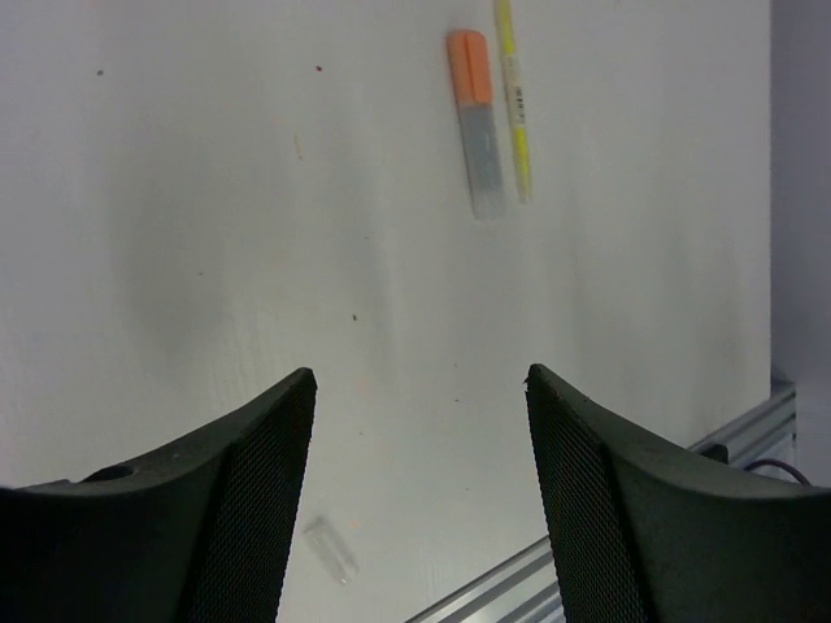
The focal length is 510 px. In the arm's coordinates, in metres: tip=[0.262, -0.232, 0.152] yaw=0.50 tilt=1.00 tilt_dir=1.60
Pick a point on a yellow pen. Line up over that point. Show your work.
Yellow pen: at (514, 87)
Going straight down, the gripper lands at: (263, 341)
Error right in the picture ≈ 0.169 m
Error up in the picture ≈ 0.165 m
Picture right, in the arm's axes = (cos(yaw), sin(yaw)) = (cos(0.50), sin(0.50)) = (0.878, 0.479)
Picture up, in the arm's axes = (-sin(yaw), cos(yaw)) = (-0.479, 0.878)
Move = error right * picture right + error up * picture up = 0.169 * (0.878, 0.479) + 0.165 * (-0.479, 0.878) = (0.069, 0.226) m
New position = tip + move = (0.262, -0.232) + (0.069, 0.226) = (0.331, -0.006) m
Length of the move = sqrt(0.069^2 + 0.226^2) = 0.236 m
Lined up before moving (within 0.02 m)? 0.236 >= 0.02, so no
